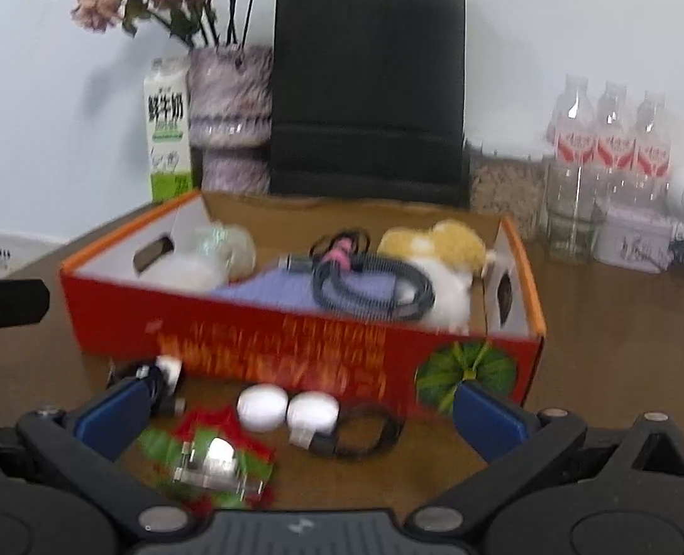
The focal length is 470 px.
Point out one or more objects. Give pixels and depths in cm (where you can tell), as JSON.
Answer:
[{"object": "yellow-white plush toy", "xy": [434, 246], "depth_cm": 39.9}, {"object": "coiled black cable", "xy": [371, 287]}, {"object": "red-green packet", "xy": [208, 453], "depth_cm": 19.6}, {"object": "seed jar", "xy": [507, 189], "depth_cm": 56.1}, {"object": "red-orange cardboard box", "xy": [302, 340], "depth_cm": 26.9}, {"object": "black cord", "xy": [359, 437]}]

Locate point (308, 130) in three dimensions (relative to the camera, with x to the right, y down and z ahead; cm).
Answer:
(-4.2, -19.5, 59.7)

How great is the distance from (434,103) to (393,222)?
18.2 cm

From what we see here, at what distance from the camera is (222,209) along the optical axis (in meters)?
0.504

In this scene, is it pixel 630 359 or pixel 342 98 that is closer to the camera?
pixel 630 359

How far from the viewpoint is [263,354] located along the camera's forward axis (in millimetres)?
281

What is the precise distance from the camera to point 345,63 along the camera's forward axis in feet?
1.812

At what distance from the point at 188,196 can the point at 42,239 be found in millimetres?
771

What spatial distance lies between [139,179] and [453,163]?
60.6 centimetres

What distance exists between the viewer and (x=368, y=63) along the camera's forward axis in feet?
1.782

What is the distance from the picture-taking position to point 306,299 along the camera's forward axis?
1.086 feet

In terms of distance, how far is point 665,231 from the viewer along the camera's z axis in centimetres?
49.2

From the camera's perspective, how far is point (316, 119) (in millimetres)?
590

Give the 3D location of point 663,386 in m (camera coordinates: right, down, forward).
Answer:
(0.260, 0.087, 0.303)

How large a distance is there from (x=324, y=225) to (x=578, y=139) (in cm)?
36.8

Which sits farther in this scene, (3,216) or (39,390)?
(3,216)

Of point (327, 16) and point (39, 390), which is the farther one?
point (327, 16)

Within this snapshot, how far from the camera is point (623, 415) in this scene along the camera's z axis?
0.907ft
